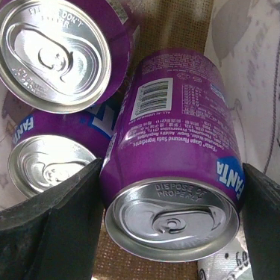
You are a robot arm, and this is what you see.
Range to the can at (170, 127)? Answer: Approx. 11.7 centimetres
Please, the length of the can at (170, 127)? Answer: Approx. 11.3 centimetres
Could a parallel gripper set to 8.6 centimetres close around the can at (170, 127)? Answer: Yep
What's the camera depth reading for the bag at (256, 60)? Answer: Approx. 14.0 centimetres
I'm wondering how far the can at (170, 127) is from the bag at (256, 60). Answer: Approx. 5.7 centimetres
